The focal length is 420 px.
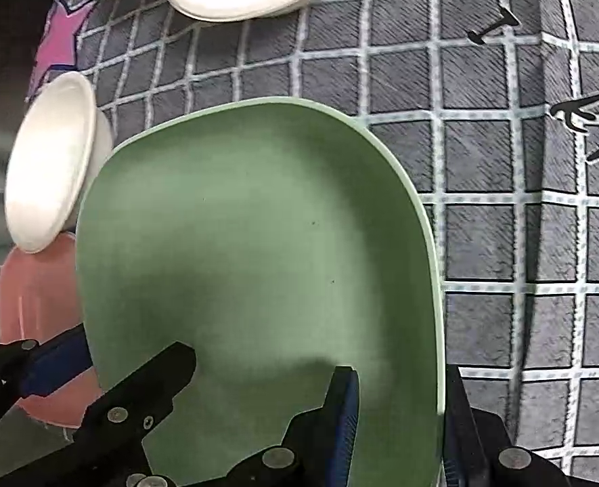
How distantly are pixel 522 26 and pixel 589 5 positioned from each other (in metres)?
0.041

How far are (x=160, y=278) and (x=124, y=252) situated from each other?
20mm

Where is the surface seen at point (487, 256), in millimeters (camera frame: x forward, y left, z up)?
(173, -84, -5)

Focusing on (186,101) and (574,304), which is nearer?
(574,304)

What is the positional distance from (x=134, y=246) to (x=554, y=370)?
0.625 feet

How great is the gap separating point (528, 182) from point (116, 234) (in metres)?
0.181

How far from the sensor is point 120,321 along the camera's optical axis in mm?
164

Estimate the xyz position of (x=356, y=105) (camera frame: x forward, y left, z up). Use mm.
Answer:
(200, -26, 69)

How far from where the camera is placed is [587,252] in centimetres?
15.0

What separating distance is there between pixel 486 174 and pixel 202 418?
0.540 ft

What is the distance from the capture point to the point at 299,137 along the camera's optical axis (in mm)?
131

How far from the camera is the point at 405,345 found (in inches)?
5.05

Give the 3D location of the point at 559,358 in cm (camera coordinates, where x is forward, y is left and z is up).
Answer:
(15.5, -11.4, -5.2)

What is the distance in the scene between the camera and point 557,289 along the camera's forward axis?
0.513 feet

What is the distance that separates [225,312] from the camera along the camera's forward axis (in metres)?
0.154

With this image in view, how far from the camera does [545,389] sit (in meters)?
0.157

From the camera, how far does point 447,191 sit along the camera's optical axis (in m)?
0.182

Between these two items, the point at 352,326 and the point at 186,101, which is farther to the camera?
the point at 186,101

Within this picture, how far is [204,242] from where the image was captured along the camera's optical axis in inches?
6.08

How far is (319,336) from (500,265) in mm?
90

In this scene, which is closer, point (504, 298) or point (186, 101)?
point (504, 298)
